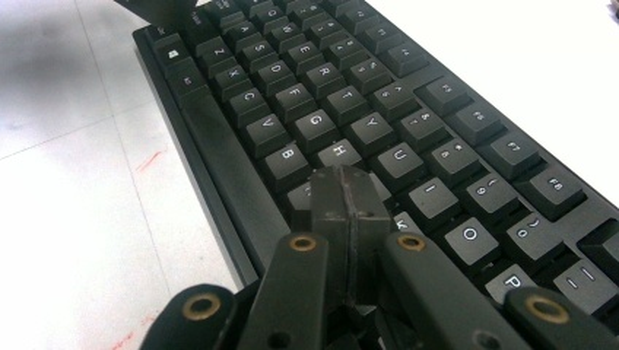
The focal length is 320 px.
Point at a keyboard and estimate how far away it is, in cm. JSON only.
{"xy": [301, 89], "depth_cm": 14.6}
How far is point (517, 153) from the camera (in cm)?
12.2
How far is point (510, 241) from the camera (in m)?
0.106
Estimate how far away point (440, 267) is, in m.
0.061
